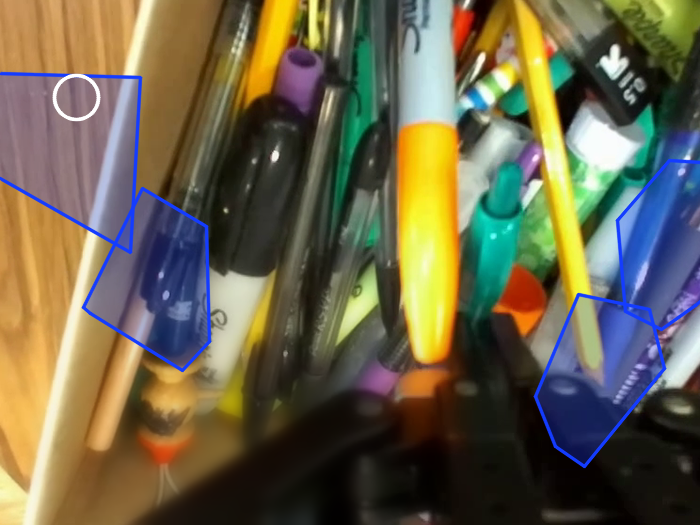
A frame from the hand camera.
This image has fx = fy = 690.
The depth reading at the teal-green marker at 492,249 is 15.9 cm.
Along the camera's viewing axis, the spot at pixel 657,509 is 8.7 cm out.
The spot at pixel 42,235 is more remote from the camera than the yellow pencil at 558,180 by 7.4 cm.
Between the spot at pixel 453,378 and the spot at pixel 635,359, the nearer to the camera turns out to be the spot at pixel 453,378.
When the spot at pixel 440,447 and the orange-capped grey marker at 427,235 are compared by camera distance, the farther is the orange-capped grey marker at 427,235.
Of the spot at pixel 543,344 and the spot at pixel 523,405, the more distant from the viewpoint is the spot at pixel 543,344.
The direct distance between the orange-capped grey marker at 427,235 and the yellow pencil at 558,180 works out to 5.2 cm.
